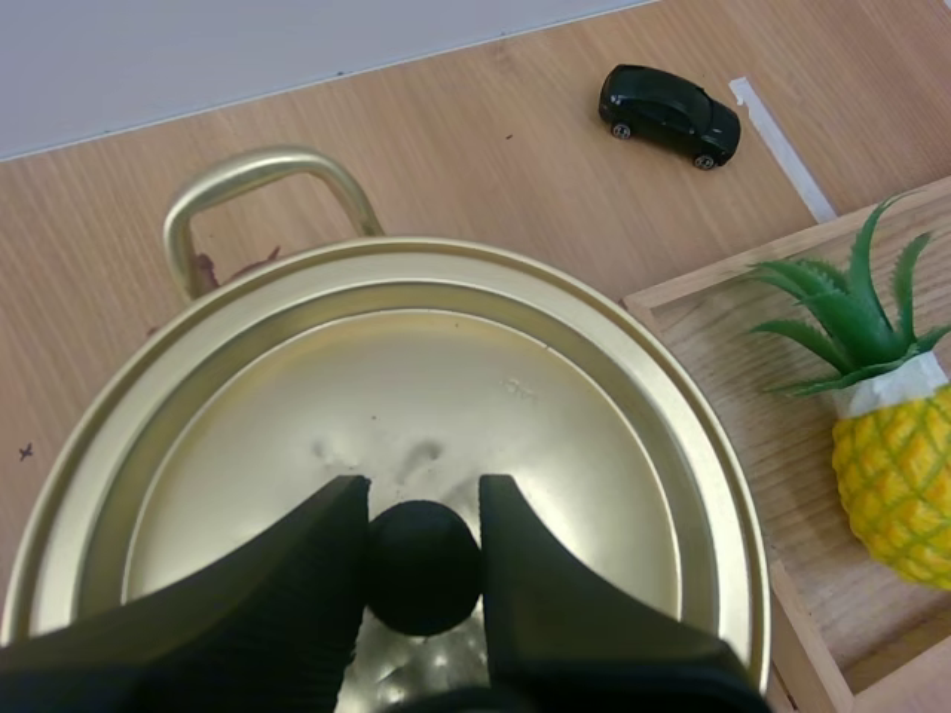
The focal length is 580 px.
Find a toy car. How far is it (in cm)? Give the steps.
Position in the image: (670, 116)
Opposite edges: (601, 89), (738, 140)
Span in pixels = sqrt((738 - 601)^2 + (140 - 89)^2) = 146 px
Real span: about 6.8 cm
Depth = focal length * real span / span in pixels = 580 * 6.8 / 146 = 27.0 cm
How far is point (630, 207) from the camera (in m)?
0.262
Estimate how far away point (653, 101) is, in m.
0.255
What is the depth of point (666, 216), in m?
0.263
